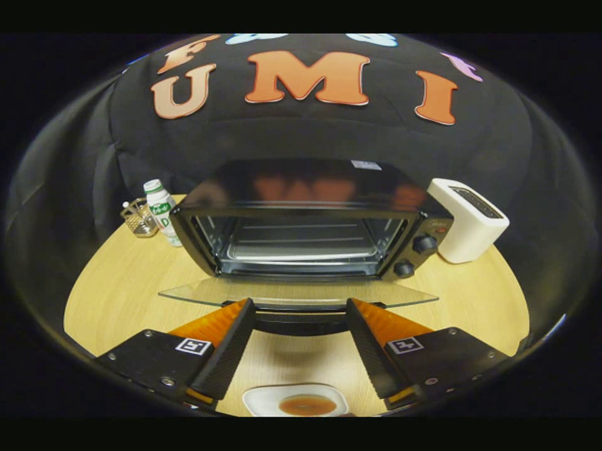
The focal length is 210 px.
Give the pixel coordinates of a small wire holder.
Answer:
[139, 218]

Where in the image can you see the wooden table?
[109,294]

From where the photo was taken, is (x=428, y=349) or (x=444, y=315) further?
(x=444, y=315)

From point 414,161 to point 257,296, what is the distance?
630 mm

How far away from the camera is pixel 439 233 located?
225 mm

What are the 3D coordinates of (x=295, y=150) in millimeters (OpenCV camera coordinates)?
(-16, -255, 568)

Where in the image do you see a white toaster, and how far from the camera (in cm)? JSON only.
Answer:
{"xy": [469, 222], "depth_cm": 28.8}

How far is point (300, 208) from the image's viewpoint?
0.219 metres

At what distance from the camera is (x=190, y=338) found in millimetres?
75

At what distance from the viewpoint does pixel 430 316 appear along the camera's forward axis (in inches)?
10.34

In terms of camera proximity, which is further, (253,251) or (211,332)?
(253,251)

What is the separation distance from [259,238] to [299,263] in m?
0.093

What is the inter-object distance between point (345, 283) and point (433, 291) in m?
0.173

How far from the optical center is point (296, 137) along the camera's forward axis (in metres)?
0.543

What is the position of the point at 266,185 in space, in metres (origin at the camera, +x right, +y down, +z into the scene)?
(-0.045, -0.061, 0.265)

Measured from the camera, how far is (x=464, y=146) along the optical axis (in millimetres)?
486

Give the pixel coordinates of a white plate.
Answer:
(264, 401)

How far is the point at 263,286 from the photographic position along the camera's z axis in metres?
0.321

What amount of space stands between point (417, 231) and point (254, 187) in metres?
0.217

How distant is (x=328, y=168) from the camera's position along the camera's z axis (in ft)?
1.058

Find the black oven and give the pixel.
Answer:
(309, 217)

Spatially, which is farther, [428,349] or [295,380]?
[295,380]
